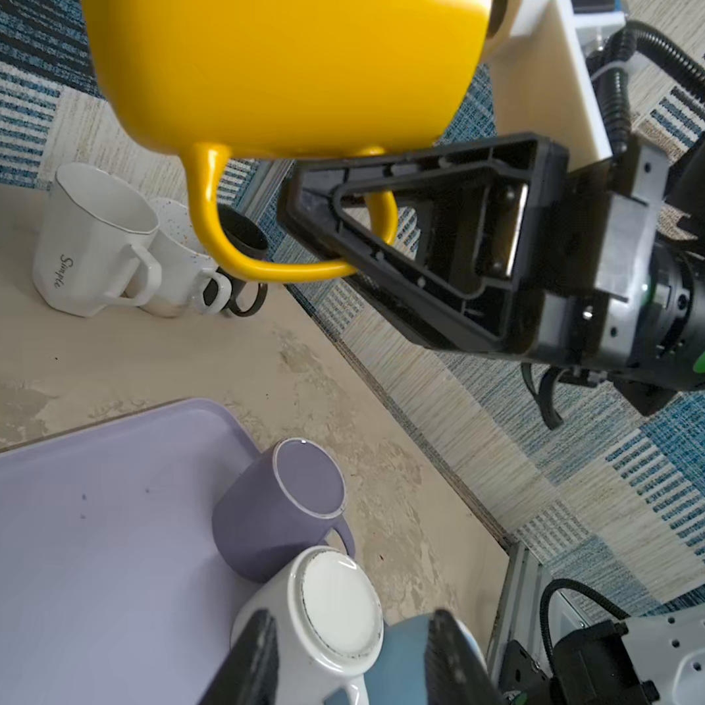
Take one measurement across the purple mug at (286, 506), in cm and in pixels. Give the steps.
True span ~ 11.3 cm
Edge pixels: (212, 528), (344, 490)
Span in pixels = sqrt((344 - 212)**2 + (528 - 490)**2) = 137 px
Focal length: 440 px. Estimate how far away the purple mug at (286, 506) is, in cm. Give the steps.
Distance from the camera = focal length * true span / span in pixels = 440 * 11.3 / 137 = 36.3 cm
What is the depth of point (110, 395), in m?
0.40
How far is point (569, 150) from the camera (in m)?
0.16
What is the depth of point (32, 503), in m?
0.30
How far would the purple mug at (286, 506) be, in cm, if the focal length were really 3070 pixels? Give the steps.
Distance from the camera = focal length * true span / span in pixels = 3070 * 11.3 / 137 = 253.2 cm
